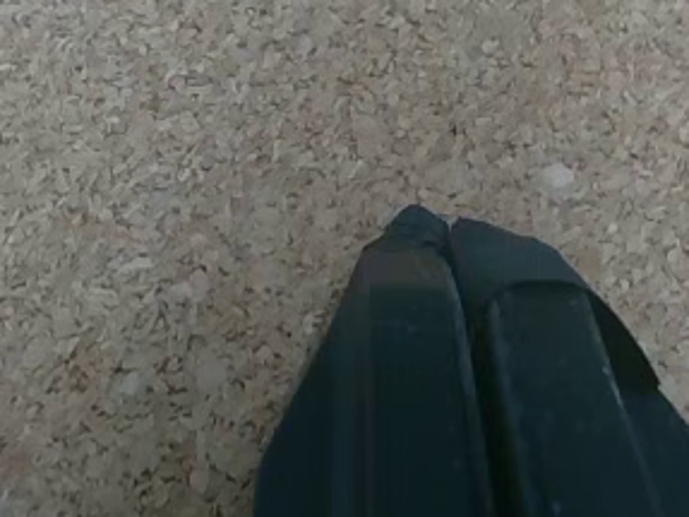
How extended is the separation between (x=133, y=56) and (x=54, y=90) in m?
0.01

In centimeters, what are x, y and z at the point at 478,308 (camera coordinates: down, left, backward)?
(0.4, -1.1, -7.8)

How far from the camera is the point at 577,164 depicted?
0.368 feet

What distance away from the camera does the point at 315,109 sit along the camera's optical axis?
11.5 centimetres

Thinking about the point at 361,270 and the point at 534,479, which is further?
the point at 361,270

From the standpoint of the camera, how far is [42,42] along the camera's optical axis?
0.390 feet

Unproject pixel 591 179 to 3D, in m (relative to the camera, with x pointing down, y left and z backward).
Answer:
(-0.009, -0.029, -0.111)

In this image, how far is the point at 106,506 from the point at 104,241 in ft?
0.10

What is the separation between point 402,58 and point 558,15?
22 millimetres

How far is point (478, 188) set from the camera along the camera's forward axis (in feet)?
0.36

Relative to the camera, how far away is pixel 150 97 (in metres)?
0.12

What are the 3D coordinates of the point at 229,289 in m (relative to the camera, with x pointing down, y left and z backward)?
(0.003, 0.013, -0.106)

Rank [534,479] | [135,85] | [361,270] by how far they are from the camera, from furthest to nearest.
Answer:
[135,85] > [361,270] > [534,479]

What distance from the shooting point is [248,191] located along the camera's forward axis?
111mm

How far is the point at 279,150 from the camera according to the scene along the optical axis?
113mm

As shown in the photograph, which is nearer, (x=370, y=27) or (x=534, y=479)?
(x=534, y=479)

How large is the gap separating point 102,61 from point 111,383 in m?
0.04

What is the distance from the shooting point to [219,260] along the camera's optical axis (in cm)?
10.8

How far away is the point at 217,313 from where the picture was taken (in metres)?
0.10

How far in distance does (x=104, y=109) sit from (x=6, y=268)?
22 millimetres

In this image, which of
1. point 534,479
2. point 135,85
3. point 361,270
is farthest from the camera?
point 135,85

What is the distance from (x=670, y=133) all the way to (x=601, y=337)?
0.165 ft
